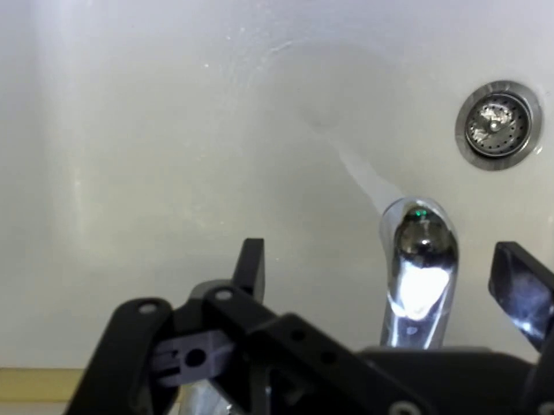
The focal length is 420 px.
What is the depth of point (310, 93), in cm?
51.2
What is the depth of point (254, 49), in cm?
49.6
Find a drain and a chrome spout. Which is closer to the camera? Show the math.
Drain: at (499, 117), depth ~ 53.2 cm
Chrome spout: at (417, 229), depth ~ 17.4 cm
Compare the depths: 17.4 < 53.2
Closer to the camera: chrome spout
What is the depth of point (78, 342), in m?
0.421
